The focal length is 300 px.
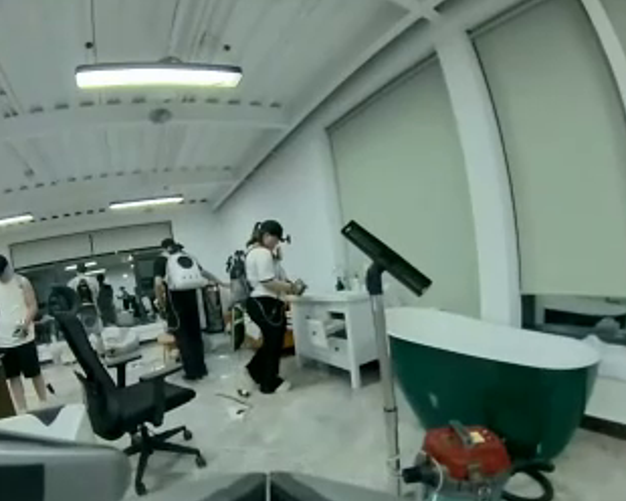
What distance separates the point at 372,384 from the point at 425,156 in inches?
74.36

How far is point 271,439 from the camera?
161.6 centimetres

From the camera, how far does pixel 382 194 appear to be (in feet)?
9.280

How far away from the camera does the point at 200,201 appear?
5.199 metres

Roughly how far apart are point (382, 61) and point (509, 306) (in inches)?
83.09

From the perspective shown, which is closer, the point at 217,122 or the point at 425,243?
the point at 425,243

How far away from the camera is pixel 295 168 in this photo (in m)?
3.755

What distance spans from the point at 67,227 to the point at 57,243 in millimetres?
310

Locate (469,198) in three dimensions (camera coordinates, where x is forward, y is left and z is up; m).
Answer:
(2.138, -1.110, 0.392)

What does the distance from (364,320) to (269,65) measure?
234.8 cm

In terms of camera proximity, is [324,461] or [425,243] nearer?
[324,461]

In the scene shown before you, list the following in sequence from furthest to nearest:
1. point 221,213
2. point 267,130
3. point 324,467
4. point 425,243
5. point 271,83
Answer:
point 221,213, point 267,130, point 271,83, point 425,243, point 324,467

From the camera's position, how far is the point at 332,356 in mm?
2539

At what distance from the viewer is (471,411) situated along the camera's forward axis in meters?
1.328

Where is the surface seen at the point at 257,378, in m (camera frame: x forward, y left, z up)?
(2.540, 0.489, -1.148)

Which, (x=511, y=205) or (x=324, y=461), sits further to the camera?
(x=511, y=205)

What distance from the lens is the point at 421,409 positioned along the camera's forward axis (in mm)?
1536

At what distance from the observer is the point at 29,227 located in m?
3.749

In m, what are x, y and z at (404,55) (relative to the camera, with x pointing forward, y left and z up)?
(2.295, -0.735, 1.542)

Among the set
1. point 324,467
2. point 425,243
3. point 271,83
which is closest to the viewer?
point 324,467

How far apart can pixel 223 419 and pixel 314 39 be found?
10.051 feet

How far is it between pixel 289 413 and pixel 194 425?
2.323 ft

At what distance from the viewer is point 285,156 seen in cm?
392.4
